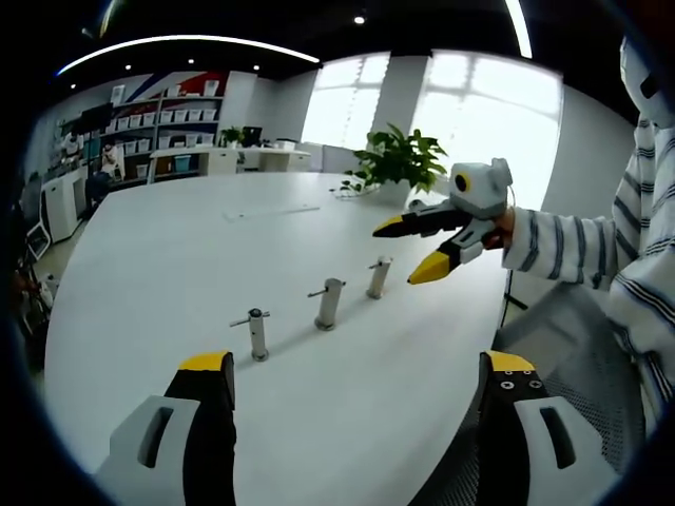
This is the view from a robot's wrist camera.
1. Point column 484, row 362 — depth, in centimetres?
About 9.4 cm from the camera.
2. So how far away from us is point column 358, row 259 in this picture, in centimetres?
44.0 cm or so.
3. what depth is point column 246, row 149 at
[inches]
Around 102.5 in.
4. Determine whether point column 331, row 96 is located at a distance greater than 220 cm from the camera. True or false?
True.
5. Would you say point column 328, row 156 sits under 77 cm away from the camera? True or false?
False.
